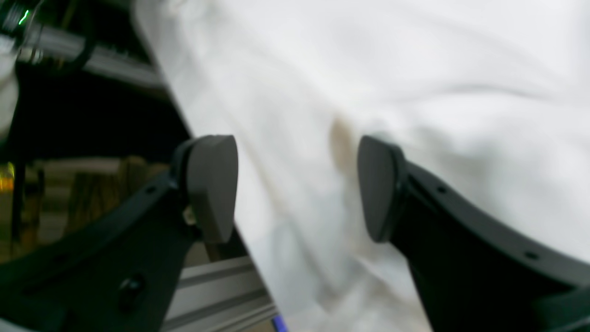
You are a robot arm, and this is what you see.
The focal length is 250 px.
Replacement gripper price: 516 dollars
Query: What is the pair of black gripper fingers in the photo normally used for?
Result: They are used for grasping and holding objects.
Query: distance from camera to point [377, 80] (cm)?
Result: Seen from the camera, point [377, 80] lies at a depth of 16.2 cm.
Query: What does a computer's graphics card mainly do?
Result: It renders images and video for output to a display.
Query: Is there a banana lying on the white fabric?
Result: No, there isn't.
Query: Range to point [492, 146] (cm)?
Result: Point [492, 146] has a depth from the camera of 12.1 cm.
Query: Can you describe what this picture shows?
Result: Two black gripper fingers are positioned over a crumpled piece of white fabric, with a dark, blurry background at the left.
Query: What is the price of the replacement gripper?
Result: The replacement gripper costs 516 dollars.
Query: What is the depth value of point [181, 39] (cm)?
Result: By my estimate, point [181, 39] is 35.9 cm from the camera.
